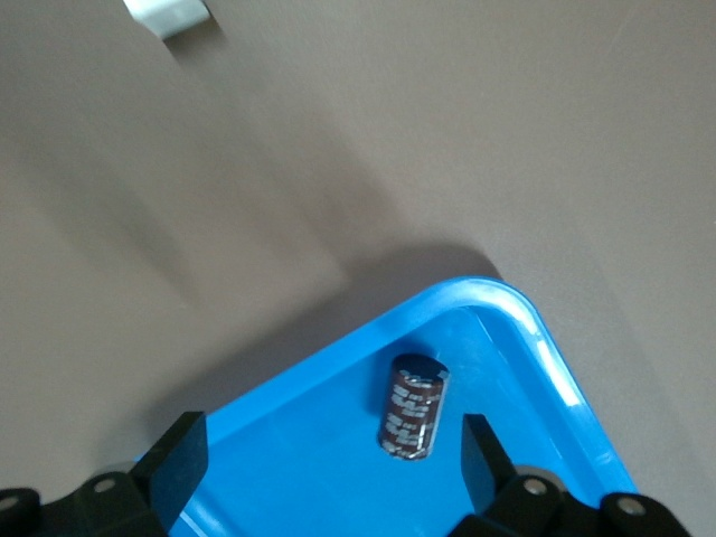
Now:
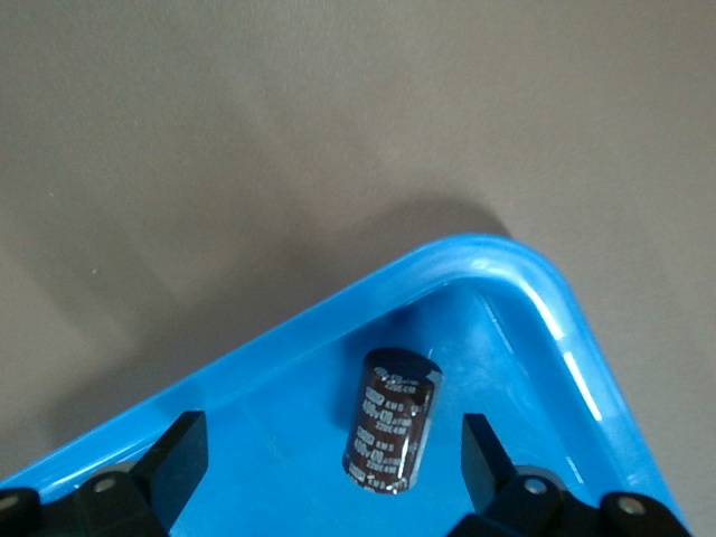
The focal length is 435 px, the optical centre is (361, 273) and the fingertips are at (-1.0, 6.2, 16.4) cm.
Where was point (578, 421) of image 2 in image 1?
[550, 406]
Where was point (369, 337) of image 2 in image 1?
[394, 346]
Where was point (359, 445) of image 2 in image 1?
[390, 427]
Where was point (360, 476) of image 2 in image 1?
[391, 448]
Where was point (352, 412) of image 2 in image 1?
[383, 401]
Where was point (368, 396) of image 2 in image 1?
[396, 391]
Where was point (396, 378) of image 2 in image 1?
[416, 378]
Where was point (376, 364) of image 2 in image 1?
[401, 367]
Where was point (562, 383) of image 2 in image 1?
[537, 378]
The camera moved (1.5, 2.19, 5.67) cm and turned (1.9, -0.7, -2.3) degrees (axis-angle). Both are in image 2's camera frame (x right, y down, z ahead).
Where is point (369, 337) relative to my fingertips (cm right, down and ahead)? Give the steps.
In image 1: (394, 346)
Lens distortion: small
Without the rotation = (394, 346) rotated by (-1.9, 0.7, 2.3) degrees = (396, 362)
Shift in x = 396 - 369 = 27 px
Pixels from centre = 396 - 361 = 35 px
Depth = (focal length * move right - pixels from centre * move ahead) / shift = (435 * 1.5 - 35 * 5.67) / 27 = (652.5 - 198.45) / 27 = 454.05 / 27 = 16.8 cm
Right of the camera = (x - centre x) * depth / focal length = (369 - 361) * 16.8 / 435 = 0.3 cm
Down from the camera = (y - centre y) * depth / focal length = (337 - 273) * 16.8 / 435 = 2.5 cm
From the fingertips = (right, down, depth) - fingertips = (0.3, 2.5, 16.8) - (-1.0, 6.2, 16.4) = (1.3, -3.7, 0.4) cm
Between the fingers? no
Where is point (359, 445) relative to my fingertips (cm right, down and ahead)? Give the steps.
In image 1: (390, 427)
Lens distortion: small
Without the rotation = (390, 427) rotated by (-1.9, 0.7, 2.3) degrees = (389, 445)
Shift in x = 389 - 359 = 30 px
Pixels from centre = 389 - 361 = 28 px
Depth = (focal length * move right - pixels from centre * move ahead) / shift = (435 * 1.5 - 28 * 5.67) / 30 = (652.5 - 158.76) / 30 = 493.74 / 30 = 16.5 cm
Right of the camera = (x - centre x) * depth / focal length = (359 - 361) * 16.5 / 435 = -0.1 cm
Down from the camera = (y - centre y) * depth / focal length = (445 - 273) * 16.5 / 435 = 6.5 cm
From the fingertips = (right, down, depth) - fingertips = (-0.1, 6.5, 16.5) - (-1.0, 6.2, 16.4) = (0.9, 0.3, 0.1) cm
Between the fingers? yes
